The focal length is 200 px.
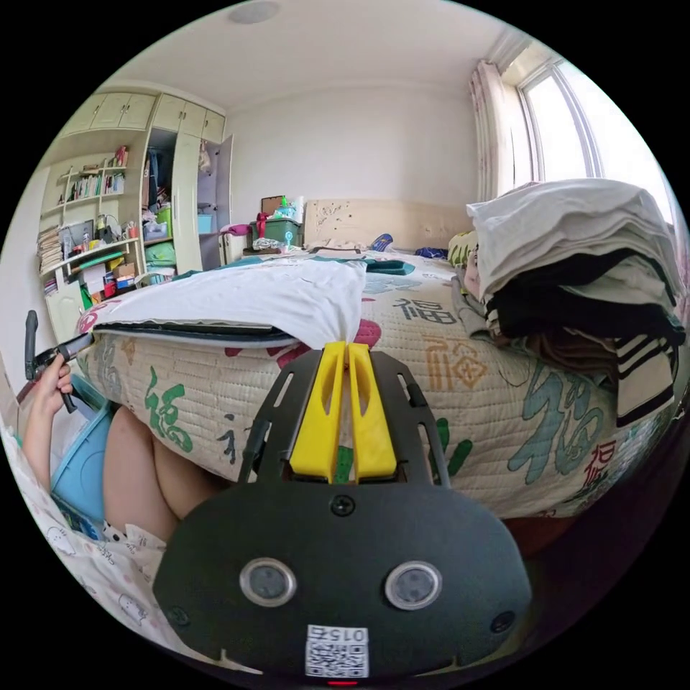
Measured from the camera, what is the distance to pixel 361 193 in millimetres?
2556

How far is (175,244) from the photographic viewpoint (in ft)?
7.322

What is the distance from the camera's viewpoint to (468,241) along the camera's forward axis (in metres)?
1.248

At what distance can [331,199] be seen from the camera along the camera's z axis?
265.3cm

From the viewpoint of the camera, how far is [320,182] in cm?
254.7

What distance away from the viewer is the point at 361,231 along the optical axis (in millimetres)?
2789

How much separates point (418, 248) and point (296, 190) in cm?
216.7

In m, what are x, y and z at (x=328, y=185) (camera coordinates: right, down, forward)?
(-0.187, -2.575, 2.562)

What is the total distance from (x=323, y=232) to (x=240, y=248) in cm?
133.7

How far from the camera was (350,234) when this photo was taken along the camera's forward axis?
9.263 ft

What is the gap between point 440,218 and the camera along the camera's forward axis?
2500 mm

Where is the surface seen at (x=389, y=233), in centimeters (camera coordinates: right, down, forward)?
(74.5, -178.1, 273.6)

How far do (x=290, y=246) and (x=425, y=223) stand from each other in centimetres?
204.7

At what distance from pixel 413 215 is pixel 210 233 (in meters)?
3.544

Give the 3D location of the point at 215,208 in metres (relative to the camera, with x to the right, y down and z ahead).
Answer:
(-2.351, -2.670, 2.810)

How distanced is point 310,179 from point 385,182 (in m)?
1.175

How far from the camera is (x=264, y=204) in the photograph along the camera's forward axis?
277.1cm

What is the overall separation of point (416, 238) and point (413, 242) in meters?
0.074
